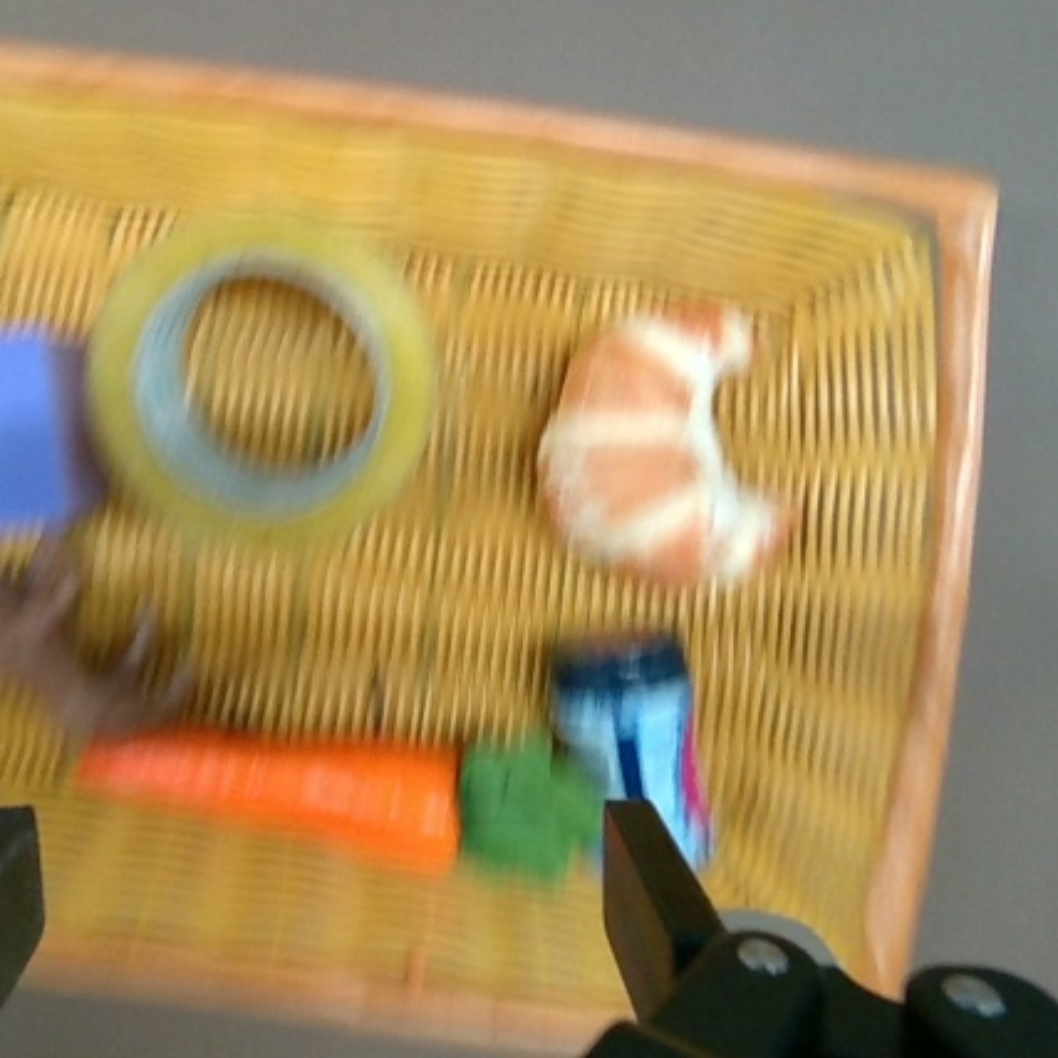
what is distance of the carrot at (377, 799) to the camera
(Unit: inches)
13.0 in
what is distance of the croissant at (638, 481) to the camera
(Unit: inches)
12.0 in
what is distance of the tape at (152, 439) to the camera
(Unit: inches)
12.3 in
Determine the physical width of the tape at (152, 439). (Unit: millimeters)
113 mm
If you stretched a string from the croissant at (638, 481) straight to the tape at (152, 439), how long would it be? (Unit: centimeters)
15.7 cm
